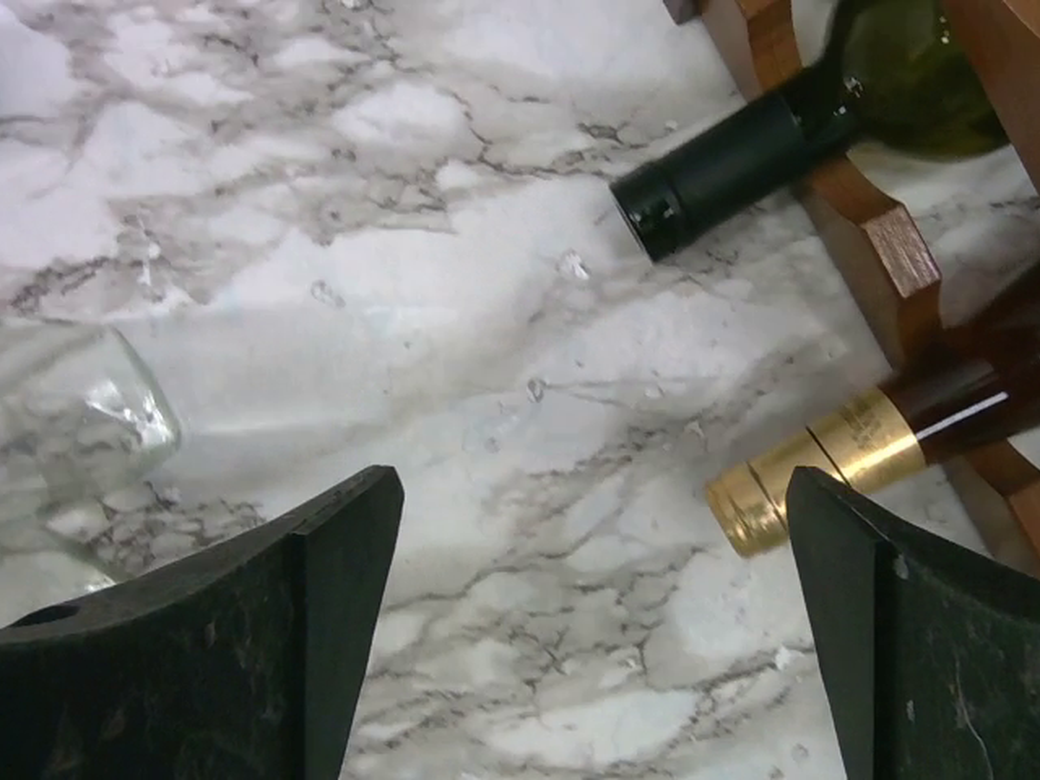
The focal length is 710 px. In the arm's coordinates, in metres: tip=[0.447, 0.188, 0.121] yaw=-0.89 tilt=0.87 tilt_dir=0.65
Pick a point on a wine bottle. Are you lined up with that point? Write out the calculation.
Wine bottle: pixel (1021, 369)
Going straight down, the gripper lands at: (597, 447)
Offset right in the picture ≈ 0.123 m
Offset up in the picture ≈ 0.025 m
Picture right, in the arm's axes = (cos(yaw), sin(yaw)) = (cos(-0.89), sin(-0.89)) = (0.629, -0.777)
Picture up, in the arm's axes = (-sin(yaw), cos(yaw)) = (0.777, 0.629)
Move = offset right × picture right + offset up × picture up = 0.123 × (0.629, -0.777) + 0.025 × (0.777, 0.629) = (0.097, -0.080) m
New position = tip + move = (0.447, 0.188) + (0.097, -0.080) = (0.544, 0.108) m
Distance to move = √(0.097² + (-0.080)²) = 0.126 m
Lined up (within 0.02 m)? 0.126 ≥ 0.02, so no
